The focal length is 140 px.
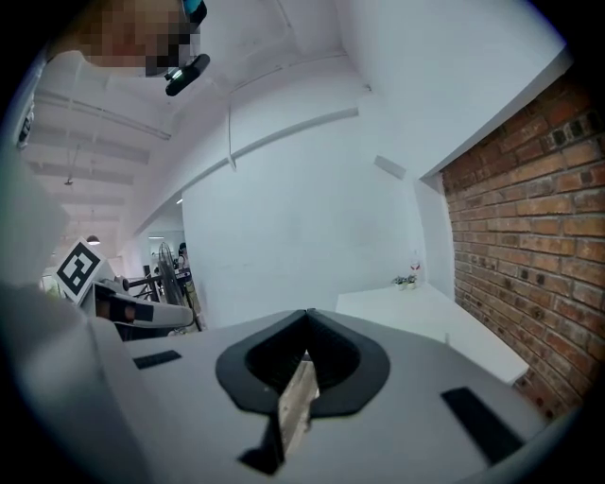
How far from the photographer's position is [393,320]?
51.7 centimetres

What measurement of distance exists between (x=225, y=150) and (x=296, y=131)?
0.795 m

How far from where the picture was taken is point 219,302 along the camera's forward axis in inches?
57.44

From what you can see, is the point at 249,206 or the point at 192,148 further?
the point at 192,148

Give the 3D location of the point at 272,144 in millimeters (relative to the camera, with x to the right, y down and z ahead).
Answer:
(-299, -902, 1166)

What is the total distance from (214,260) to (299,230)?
1063mm

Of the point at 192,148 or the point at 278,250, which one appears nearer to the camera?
the point at 278,250

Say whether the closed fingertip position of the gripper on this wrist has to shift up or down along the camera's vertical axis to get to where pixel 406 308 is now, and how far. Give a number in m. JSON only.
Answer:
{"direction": "down", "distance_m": 0.273}

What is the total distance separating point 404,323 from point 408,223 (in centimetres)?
70.0

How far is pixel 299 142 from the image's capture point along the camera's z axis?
109.3 cm

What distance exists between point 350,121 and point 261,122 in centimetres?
84.1

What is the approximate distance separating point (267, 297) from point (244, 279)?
30.0 centimetres

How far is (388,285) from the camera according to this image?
93.1cm

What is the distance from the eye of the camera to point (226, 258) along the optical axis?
137.6 cm

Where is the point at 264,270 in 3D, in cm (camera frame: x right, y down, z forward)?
(-36.4, 26.7, 124.1)

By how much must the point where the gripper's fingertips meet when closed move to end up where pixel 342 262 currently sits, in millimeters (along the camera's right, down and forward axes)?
(288, 105, 929)

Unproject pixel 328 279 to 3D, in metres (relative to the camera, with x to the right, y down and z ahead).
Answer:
(0.182, 0.295, 1.072)

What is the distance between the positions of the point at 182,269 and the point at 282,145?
169.3 centimetres

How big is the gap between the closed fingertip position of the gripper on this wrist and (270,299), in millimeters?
1268

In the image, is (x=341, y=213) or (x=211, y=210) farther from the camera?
(x=211, y=210)

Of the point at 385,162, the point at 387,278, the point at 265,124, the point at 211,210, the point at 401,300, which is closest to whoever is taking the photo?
the point at 401,300

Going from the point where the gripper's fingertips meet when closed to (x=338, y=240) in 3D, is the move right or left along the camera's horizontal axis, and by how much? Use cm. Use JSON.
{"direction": "right", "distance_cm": 25.8}

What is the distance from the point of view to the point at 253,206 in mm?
1241

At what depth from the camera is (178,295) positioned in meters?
1.203

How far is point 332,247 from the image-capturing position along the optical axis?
41.55 inches

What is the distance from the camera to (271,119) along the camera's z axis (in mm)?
1104

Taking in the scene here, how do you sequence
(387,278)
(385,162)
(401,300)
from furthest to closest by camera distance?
(387,278), (385,162), (401,300)
